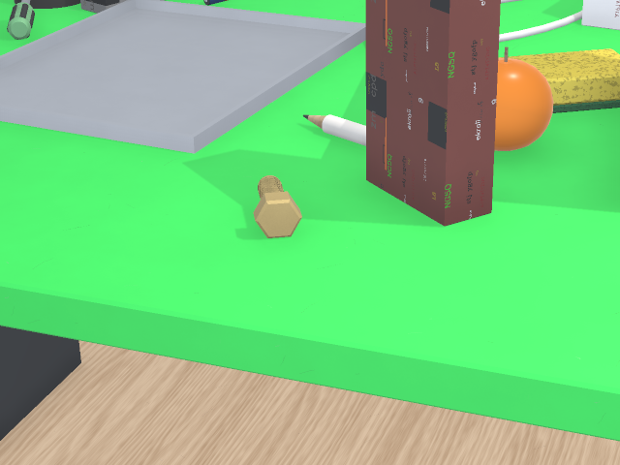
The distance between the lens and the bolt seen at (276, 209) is 77 centimeters.
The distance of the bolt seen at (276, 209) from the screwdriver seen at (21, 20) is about 50 centimeters.
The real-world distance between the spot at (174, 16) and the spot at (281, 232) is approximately 51 centimeters.
